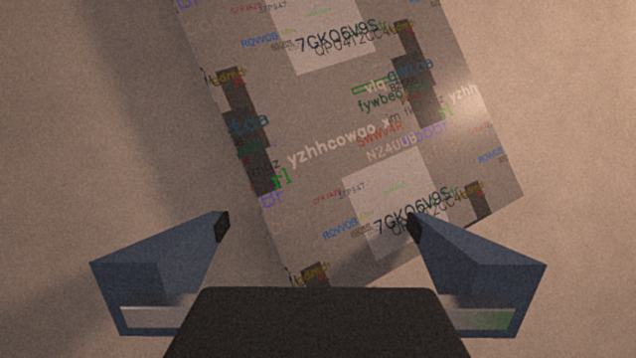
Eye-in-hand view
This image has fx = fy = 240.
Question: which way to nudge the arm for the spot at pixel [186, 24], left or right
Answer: Left.

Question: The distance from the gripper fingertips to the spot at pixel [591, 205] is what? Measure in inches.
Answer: 9.6 in.

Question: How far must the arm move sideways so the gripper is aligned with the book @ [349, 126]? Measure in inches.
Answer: Right: 0.7 in.

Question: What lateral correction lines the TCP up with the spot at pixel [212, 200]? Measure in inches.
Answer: Left: 2.4 in.

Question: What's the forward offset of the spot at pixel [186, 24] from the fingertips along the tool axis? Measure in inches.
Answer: 1.0 in.

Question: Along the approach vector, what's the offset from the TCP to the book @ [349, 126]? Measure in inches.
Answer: 0.8 in.

